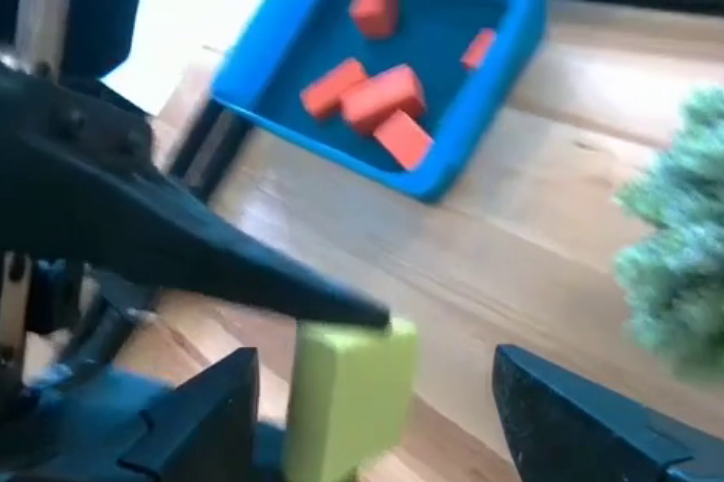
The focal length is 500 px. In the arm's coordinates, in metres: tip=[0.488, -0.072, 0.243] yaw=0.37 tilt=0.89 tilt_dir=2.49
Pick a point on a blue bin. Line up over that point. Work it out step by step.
Blue bin: pixel (509, 62)
Going straight down, the gripper lands at: (382, 364)
Error right in the picture ≈ 0.003 m
Error up in the picture ≈ 0.254 m
Picture right, in the arm's axes = (cos(yaw), sin(yaw)) = (cos(0.37), sin(0.37)) = (0.932, 0.362)
Picture up, in the arm's axes = (-sin(yaw), cos(yaw)) = (-0.362, 0.932)
Move = error right · picture right + error up · picture up = 0.003 · (0.932, 0.362) + 0.254 · (-0.362, 0.932) = (-0.089, 0.238) m
Goal = tip + move = (0.488, -0.072) + (-0.089, 0.238) = (0.399, 0.166) m
Distance to move = √((-0.089)² + 0.238²) = 0.254 m
Already lined up (within 0.02 m)? 0.254 ≥ 0.02, so no
